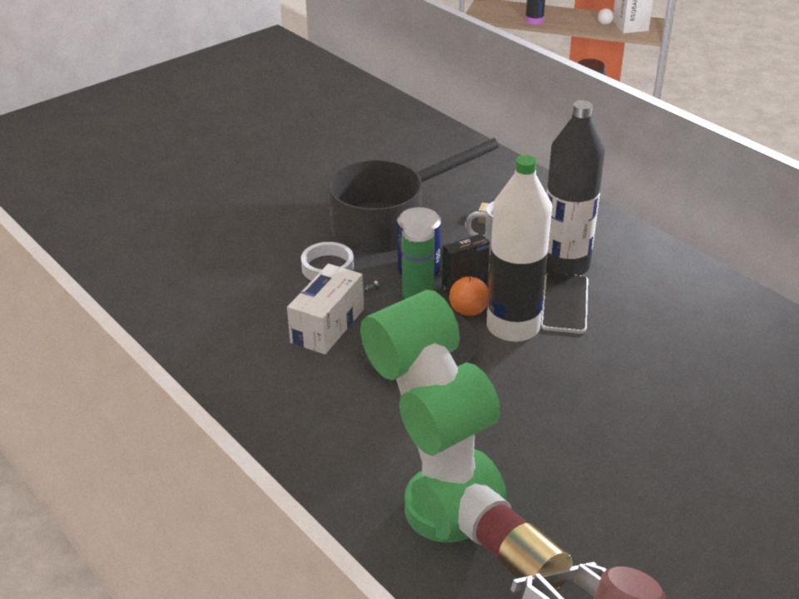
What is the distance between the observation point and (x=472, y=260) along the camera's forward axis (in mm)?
1778

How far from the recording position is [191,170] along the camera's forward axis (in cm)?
213.2

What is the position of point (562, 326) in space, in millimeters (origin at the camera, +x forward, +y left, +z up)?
(1721, -265, -44)

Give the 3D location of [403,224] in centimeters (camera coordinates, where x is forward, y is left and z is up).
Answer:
(177.7, -0.6, 12.7)

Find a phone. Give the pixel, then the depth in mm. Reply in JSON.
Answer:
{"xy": [565, 303], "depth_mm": 1769}

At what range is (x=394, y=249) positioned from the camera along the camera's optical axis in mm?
1905

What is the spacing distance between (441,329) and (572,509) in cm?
33.4

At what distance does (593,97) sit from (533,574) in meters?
1.147

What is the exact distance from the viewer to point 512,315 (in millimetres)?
1673

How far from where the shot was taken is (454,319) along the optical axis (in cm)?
130.7

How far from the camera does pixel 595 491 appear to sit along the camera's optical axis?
1.453m

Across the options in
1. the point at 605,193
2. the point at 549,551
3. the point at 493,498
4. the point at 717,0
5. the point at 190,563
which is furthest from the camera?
the point at 717,0

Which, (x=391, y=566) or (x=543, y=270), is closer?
(x=391, y=566)

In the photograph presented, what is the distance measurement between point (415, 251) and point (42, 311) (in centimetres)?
60.4

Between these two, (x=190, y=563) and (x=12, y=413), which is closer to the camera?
(x=190, y=563)

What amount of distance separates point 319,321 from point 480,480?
0.421 m

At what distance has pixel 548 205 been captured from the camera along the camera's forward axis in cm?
158.1

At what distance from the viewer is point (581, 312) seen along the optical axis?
175.0 centimetres
